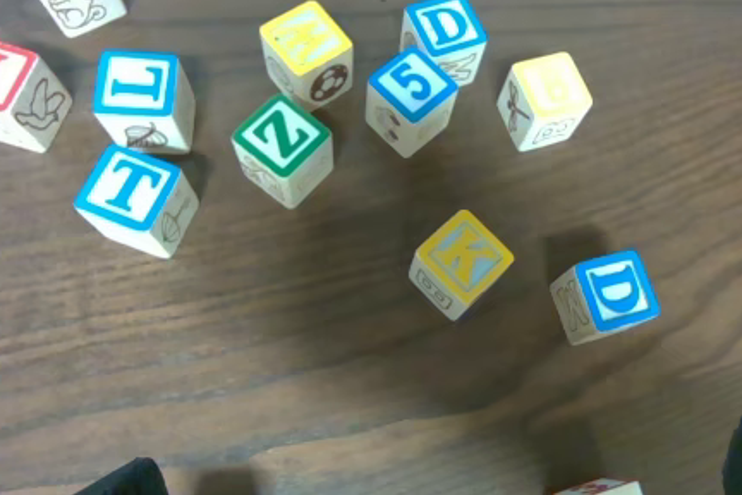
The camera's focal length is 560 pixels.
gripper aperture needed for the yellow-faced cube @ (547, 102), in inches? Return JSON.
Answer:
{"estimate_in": 1.6}
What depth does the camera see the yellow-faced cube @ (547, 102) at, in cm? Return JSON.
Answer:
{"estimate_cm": 25.3}
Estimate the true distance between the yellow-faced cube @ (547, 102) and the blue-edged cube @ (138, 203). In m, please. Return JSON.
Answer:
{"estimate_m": 0.177}
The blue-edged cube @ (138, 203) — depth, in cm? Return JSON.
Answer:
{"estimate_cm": 21.0}
